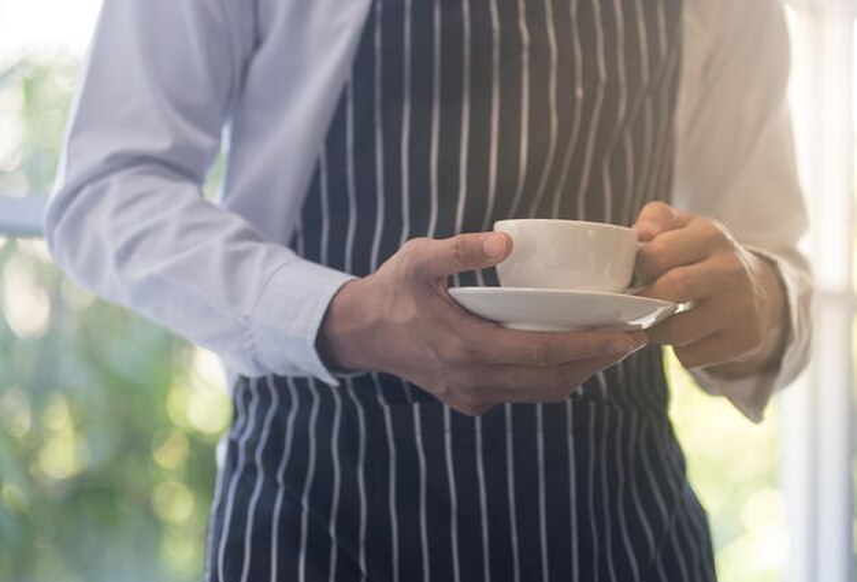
Q1. The white coffee cup at [568, 255] and the white saucer at [561, 310]: distance?
A. 17 cm B. 11 cm
A1. B.

Q2. Work out how far pixel [410, 311] is from pixel [267, 21].
A. 18 cm B. 4 cm C. 37 cm D. 9 cm
A2. C.

Q3. Tell me how far into the scene the white saucer sits, measured from the camera.
A. 149 cm B. 230 cm C. 354 cm D. 97 cm
A3. D.

Q4. How far is the white coffee cup from where the picture was taken?
A. 107 cm B. 56 cm C. 206 cm
A4. A.

Q5. Who's closer to the camera, pixel [267, 21] or pixel [410, 311]?
A. pixel [410, 311] B. pixel [267, 21]
A5. A.

Q6. How distant is pixel [351, 300] from pixel [474, 122]?
A. 23 cm B. 38 cm
A6. A.

Q7. Estimate the camera's range to pixel [351, 300].
A. 61 cm B. 112 cm C. 33 cm D. 207 cm
A7. B.

Q8. 200 cm — is pixel [474, 122] closer than that to the camera?
A. Yes B. No
A8. A.

